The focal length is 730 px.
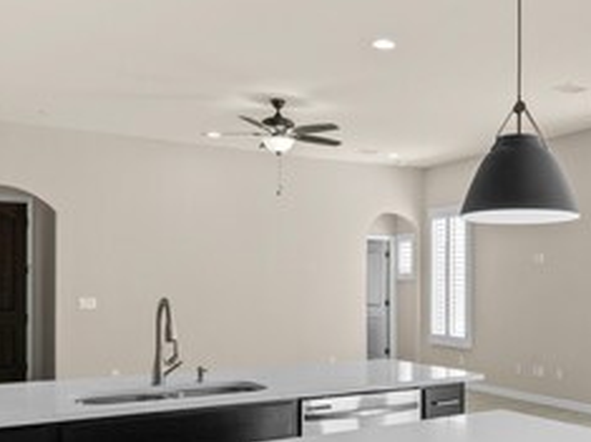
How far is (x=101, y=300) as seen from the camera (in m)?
8.78

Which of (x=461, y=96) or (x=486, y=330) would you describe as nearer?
(x=461, y=96)

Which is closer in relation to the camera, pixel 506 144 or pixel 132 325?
pixel 506 144

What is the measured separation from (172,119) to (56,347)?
9.01 ft

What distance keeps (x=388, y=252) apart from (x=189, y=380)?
7878 millimetres

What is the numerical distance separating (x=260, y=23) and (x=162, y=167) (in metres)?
4.29

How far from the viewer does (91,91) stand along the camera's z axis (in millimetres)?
7193

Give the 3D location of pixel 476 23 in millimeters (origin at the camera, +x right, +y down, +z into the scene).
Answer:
(1174, -1270, 4706)

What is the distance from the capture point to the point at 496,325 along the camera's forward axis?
8569mm

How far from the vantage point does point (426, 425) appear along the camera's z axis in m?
2.36

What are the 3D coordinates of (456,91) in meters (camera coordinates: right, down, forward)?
(1.40, -1.12, 6.31)

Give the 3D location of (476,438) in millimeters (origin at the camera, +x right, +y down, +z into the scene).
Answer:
(550, 671, 2154)

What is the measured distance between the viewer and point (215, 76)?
21.2 feet

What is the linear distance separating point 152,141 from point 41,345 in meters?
2.61

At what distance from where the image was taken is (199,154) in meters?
9.33

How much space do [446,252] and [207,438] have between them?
7048 mm

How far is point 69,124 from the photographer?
863 cm

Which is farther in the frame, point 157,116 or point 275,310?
point 275,310

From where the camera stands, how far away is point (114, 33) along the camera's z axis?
555cm

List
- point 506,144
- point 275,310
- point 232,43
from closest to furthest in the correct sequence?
point 506,144
point 232,43
point 275,310

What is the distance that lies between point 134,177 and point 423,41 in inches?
187

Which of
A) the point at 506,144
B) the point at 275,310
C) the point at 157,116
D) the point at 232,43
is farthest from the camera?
the point at 275,310

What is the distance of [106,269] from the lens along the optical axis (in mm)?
8837
